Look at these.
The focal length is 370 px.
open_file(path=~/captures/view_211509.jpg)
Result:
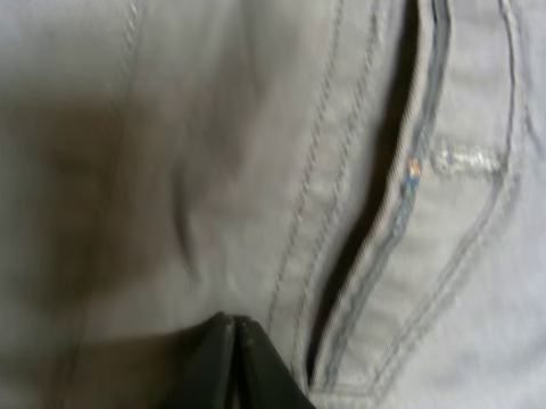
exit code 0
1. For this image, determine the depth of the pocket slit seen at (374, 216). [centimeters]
10.7 centimetres
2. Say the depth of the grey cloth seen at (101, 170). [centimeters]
9.1 centimetres
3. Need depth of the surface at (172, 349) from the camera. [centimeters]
9.8 centimetres
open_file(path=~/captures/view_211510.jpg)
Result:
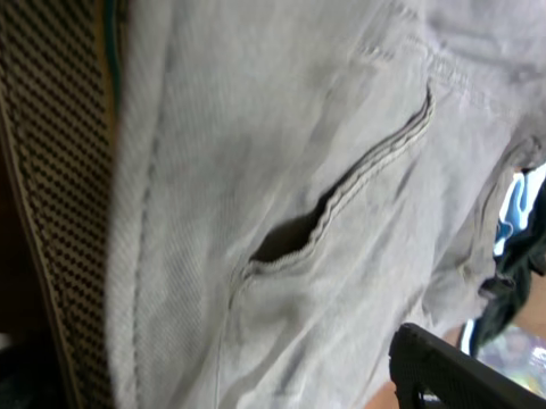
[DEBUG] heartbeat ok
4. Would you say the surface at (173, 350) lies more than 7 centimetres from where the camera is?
yes
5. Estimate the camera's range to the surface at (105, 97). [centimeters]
7.2 centimetres
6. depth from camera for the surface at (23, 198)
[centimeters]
6.7 centimetres
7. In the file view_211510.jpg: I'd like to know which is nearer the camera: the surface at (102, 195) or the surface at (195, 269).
the surface at (102, 195)
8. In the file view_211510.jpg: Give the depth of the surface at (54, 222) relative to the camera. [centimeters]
7.2 centimetres
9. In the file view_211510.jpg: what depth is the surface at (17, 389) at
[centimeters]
6.6 centimetres
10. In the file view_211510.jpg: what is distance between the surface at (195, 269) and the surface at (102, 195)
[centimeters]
3.7 centimetres
